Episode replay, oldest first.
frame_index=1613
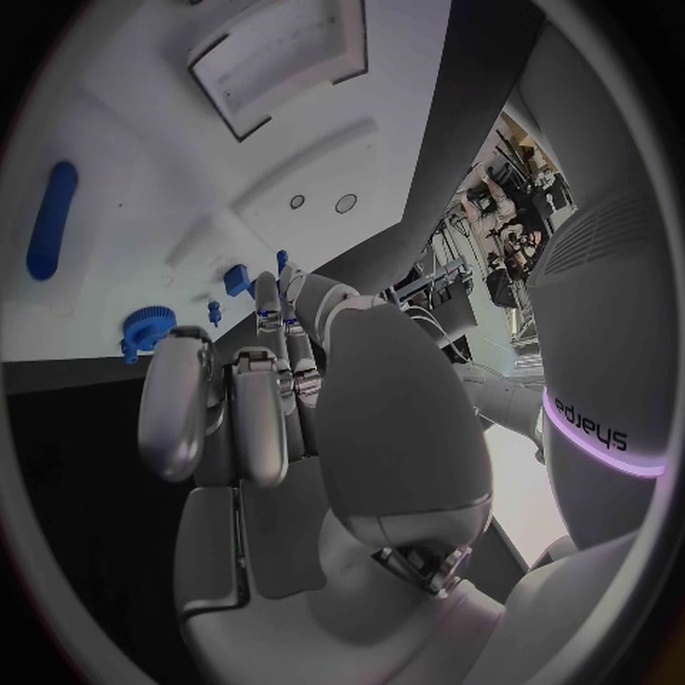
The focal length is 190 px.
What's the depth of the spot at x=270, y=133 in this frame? 8.0 centimetres
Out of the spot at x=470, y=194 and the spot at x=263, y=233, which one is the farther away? the spot at x=470, y=194
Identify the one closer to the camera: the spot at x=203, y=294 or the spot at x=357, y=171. the spot at x=357, y=171
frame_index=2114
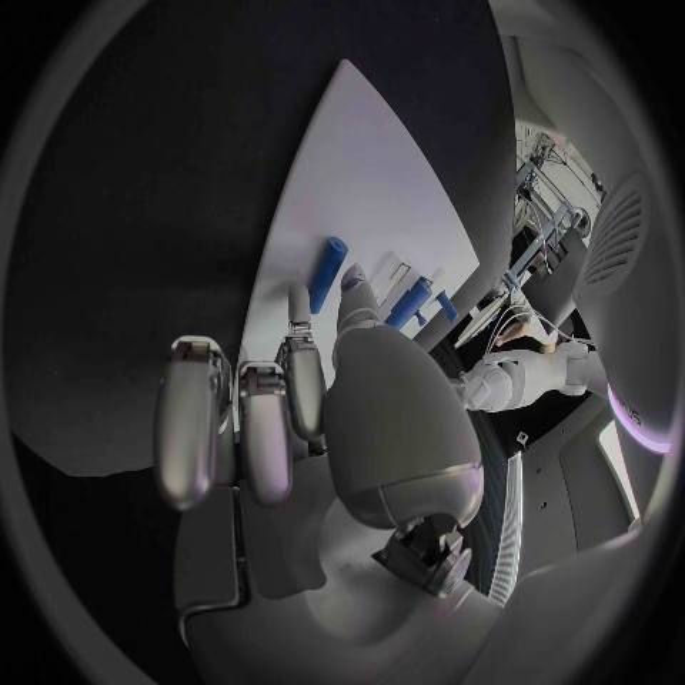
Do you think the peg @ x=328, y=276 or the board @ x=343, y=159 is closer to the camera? the board
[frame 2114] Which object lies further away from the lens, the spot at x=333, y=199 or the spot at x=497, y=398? the spot at x=497, y=398
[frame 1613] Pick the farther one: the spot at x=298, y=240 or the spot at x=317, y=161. the spot at x=298, y=240
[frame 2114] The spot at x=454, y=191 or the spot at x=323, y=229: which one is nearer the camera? the spot at x=323, y=229
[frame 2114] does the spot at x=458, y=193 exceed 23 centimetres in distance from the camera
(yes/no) no
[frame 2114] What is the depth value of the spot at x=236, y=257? 10.3 centimetres
